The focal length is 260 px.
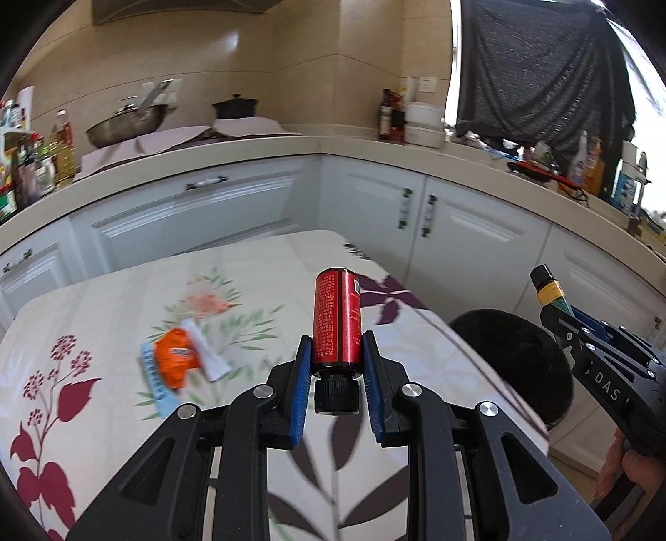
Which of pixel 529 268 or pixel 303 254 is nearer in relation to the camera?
pixel 303 254

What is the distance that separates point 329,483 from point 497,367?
18.29 inches

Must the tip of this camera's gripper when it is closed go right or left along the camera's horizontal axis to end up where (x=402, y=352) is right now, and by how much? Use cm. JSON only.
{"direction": "right", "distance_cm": 7.0}

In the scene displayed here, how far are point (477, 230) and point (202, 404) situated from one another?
639 mm

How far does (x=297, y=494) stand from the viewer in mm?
133

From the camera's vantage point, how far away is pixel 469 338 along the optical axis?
43.1 cm

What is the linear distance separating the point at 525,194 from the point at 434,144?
652mm

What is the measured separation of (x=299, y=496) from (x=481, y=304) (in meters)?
0.64

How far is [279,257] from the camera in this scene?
0.41 metres

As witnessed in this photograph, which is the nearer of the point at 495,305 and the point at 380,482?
the point at 380,482

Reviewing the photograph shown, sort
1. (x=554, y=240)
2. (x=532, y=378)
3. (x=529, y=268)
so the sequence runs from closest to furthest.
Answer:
(x=532, y=378) → (x=554, y=240) → (x=529, y=268)

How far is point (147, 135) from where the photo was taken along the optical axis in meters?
0.50

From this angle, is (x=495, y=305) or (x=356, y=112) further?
(x=356, y=112)

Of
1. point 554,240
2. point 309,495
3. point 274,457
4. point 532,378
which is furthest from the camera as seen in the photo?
point 554,240

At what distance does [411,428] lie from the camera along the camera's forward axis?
0.07 m

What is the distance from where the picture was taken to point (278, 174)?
74.3cm

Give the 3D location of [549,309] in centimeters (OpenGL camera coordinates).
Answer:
(15.7, -2.2, -13.9)

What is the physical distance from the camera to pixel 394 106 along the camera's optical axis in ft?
2.94

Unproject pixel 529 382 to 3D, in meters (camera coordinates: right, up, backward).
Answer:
(0.394, -0.210, -0.382)

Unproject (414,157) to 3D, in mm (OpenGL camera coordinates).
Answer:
(198, 310, -577)

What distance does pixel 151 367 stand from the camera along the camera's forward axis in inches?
7.51

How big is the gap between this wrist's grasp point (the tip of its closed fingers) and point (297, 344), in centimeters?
14.0

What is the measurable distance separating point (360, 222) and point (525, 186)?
0.52 m

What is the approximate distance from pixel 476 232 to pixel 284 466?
2.020ft

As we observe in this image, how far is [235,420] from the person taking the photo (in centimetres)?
6.1

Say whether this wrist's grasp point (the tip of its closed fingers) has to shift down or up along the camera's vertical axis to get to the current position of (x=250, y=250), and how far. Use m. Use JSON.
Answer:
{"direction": "up", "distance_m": 0.085}

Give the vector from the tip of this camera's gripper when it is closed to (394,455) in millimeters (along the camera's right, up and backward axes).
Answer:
(46, -104, -33)
